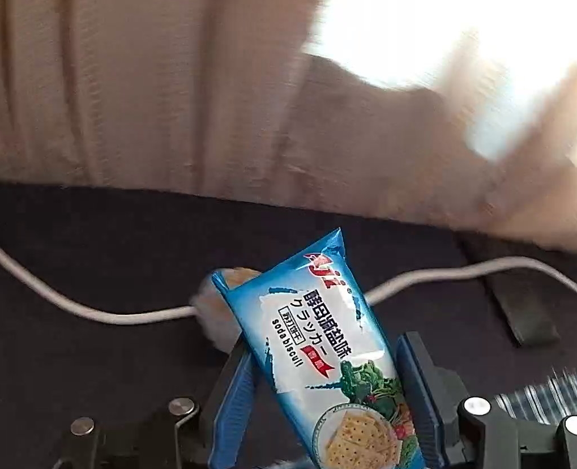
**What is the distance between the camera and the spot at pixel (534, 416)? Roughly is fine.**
The depth is 21 cm.

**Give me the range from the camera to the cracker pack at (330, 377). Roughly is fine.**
Somewhere near 10 cm.

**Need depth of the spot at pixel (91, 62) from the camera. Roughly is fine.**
Estimated at 23 cm.

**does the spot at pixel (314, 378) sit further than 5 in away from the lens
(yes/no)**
no

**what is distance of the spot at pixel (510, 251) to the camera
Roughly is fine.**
39 cm from the camera.

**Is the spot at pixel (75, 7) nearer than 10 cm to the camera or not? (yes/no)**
no

